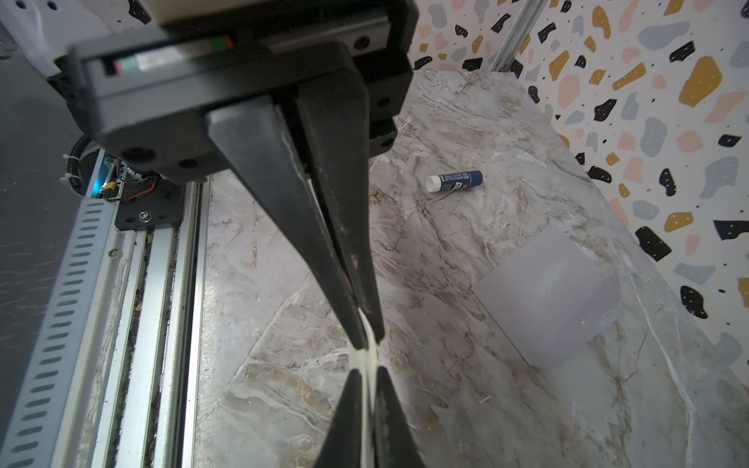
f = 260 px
remaining fingertip advance to the blue-and-white glue stick (meters) ... 0.356
the blue-and-white glue stick left/right of gripper ... right
